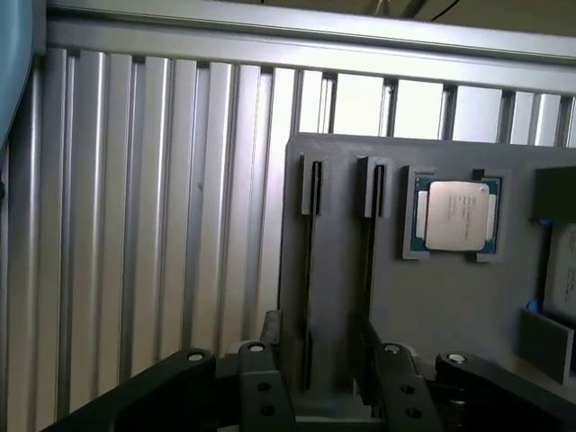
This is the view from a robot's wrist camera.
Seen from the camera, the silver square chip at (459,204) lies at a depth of 215 millimeters.
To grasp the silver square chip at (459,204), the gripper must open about 39 millimeters.
